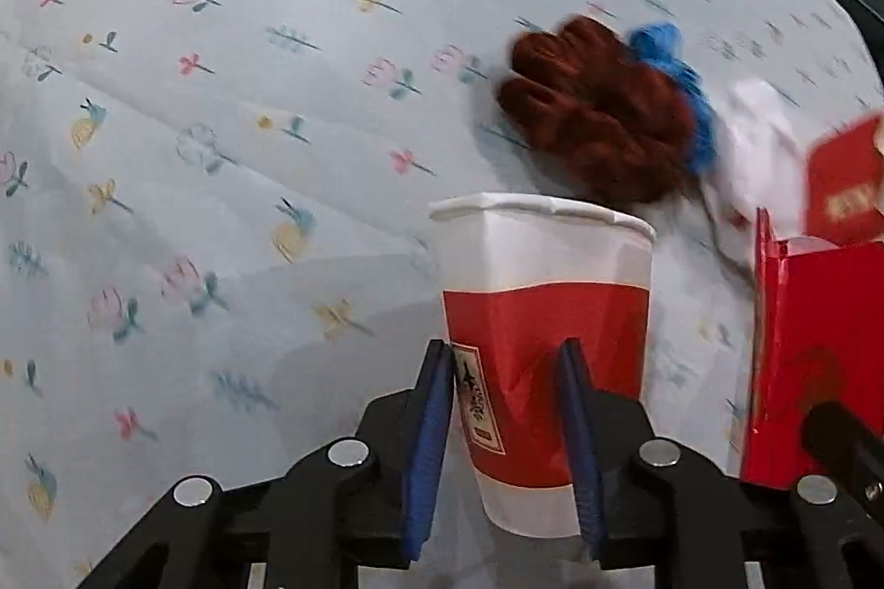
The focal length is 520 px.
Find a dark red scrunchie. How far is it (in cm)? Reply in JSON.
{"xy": [617, 119], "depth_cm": 19.9}
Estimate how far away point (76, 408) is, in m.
0.12
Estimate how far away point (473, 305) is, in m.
0.11
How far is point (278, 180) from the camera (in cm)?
17.1
